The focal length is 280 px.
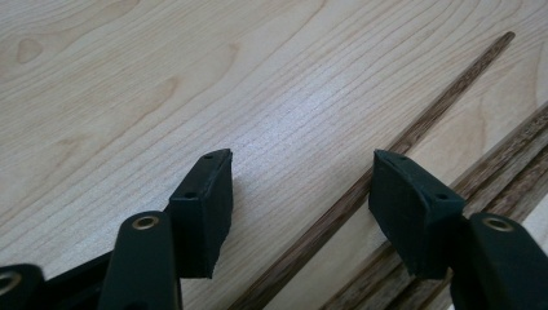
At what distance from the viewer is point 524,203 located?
10.7 centimetres

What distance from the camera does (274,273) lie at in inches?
3.86

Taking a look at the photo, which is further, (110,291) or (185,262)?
(185,262)

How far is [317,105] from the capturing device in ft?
0.411

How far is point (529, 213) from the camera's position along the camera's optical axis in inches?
4.28

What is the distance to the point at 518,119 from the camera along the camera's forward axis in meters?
0.125

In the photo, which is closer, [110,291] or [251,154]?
[110,291]

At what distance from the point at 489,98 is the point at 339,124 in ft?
0.240

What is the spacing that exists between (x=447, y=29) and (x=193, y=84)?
0.437 feet

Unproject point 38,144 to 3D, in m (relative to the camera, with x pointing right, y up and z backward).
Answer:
(-0.097, 0.005, -0.114)

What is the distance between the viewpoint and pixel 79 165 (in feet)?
0.366

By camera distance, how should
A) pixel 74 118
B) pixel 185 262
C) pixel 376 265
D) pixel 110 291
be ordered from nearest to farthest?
pixel 110 291
pixel 185 262
pixel 376 265
pixel 74 118

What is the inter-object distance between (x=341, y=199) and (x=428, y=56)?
0.289 feet

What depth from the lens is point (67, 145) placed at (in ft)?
0.376

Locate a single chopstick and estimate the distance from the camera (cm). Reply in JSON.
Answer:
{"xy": [416, 131], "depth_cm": 12.1}

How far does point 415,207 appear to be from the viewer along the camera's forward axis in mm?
70

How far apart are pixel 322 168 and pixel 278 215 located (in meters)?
0.026

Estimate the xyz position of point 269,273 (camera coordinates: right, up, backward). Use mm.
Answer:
(-2, -41, -98)
